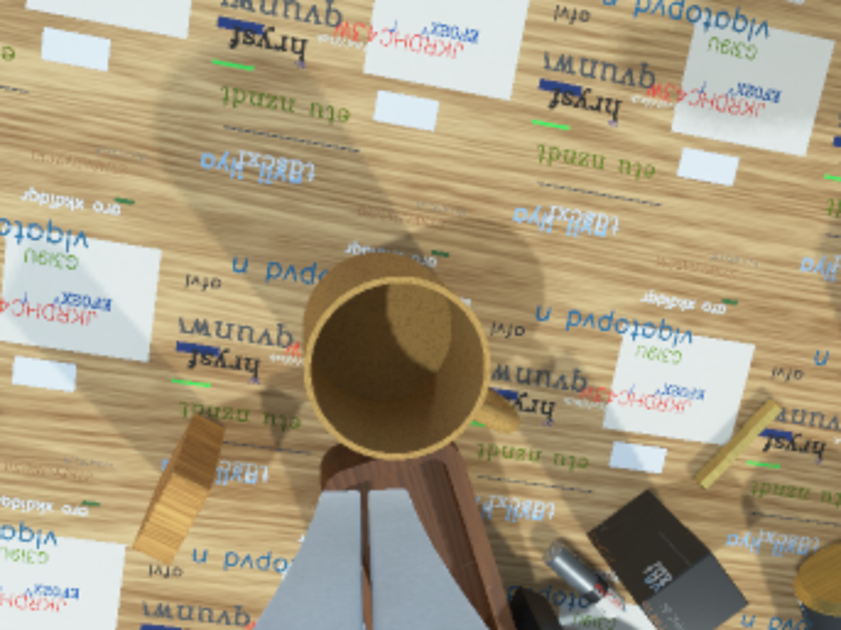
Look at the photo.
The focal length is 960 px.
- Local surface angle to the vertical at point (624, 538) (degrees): 0
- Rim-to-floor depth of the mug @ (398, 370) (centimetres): 8.3
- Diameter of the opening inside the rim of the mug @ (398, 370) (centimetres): 7.1
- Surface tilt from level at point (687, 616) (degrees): 0
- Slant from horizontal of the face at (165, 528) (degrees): 0
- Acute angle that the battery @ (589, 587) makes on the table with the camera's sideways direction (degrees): 44
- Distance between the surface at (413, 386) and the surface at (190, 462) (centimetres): 12.1
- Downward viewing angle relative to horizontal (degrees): 78
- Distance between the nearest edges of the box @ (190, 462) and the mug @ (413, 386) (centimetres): 5.3
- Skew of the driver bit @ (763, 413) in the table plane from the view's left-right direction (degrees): 48
